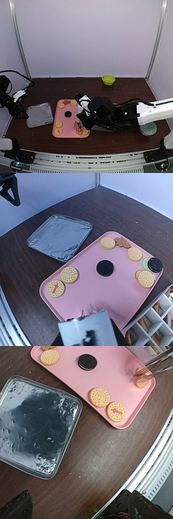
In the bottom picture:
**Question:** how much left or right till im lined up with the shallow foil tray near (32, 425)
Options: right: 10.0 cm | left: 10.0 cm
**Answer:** left: 10.0 cm

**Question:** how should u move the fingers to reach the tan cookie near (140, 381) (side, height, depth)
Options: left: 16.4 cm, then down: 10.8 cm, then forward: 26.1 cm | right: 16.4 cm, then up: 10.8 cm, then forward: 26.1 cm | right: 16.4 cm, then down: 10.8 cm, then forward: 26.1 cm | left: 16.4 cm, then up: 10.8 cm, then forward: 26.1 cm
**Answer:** right: 16.4 cm, then up: 10.8 cm, then forward: 26.1 cm

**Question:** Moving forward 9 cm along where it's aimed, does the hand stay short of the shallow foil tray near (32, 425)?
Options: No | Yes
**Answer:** Yes

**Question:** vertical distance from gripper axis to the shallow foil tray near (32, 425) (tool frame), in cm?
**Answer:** Up: 0.8 cm.

